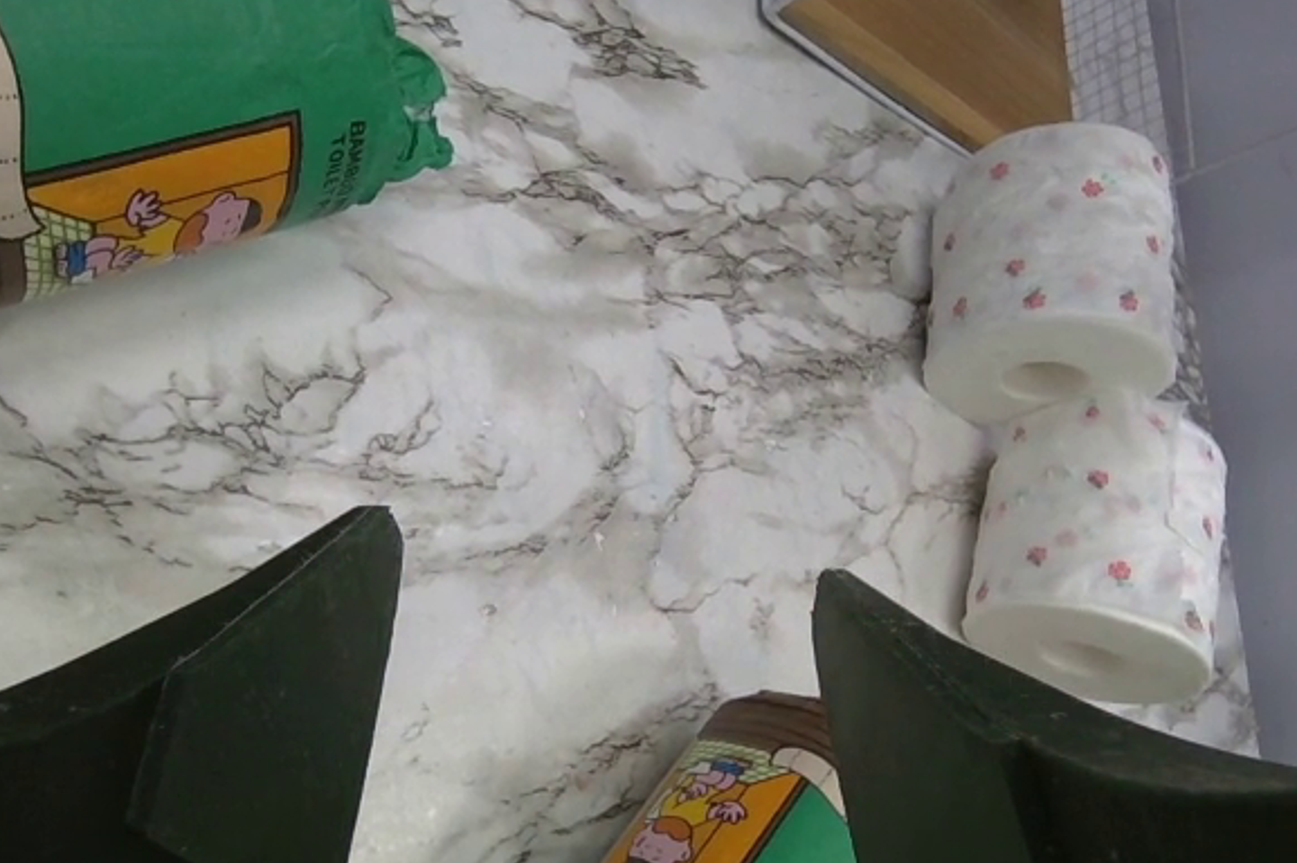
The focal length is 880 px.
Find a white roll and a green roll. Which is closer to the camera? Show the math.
White roll: at (1055, 234), depth ≈ 40.0 cm
Green roll: at (135, 100), depth ≈ 16.0 cm
Comparison: 16.0 < 40.0
Answer: green roll
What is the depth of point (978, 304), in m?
0.41
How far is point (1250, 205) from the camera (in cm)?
71.8
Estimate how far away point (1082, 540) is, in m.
0.40
